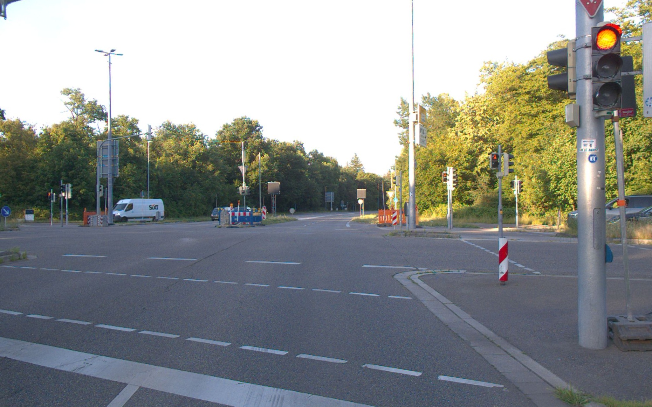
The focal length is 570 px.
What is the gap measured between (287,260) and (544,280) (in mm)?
6344

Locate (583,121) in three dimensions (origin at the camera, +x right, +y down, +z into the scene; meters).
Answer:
(2.71, -0.82, 5.93)

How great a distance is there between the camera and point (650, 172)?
38.3 meters

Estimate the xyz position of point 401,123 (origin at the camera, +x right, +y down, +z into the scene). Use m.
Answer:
(10.64, -10.80, 79.52)

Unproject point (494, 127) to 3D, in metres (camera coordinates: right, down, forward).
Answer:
(19.46, -8.34, 65.12)

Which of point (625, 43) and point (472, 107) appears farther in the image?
point (472, 107)

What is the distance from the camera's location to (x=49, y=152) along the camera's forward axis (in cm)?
7449

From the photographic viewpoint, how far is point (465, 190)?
5998 cm

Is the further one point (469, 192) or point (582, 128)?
point (469, 192)

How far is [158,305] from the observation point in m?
8.36

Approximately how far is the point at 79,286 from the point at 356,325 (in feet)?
19.3

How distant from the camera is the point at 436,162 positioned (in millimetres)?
60920

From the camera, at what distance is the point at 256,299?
29.0 ft

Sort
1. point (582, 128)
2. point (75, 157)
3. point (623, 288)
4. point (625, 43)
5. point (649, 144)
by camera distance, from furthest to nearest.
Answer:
point (75, 157) > point (649, 144) > point (623, 288) > point (582, 128) > point (625, 43)

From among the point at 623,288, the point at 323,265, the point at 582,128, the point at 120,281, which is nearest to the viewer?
the point at 582,128

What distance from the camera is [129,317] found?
7539mm

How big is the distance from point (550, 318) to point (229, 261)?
910cm

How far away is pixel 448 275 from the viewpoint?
11488 mm

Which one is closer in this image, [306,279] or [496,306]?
[496,306]

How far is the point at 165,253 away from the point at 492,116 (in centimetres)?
4735

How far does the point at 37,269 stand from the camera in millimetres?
13058

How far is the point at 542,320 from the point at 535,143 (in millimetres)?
45763

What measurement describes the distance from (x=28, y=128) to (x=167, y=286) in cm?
7031
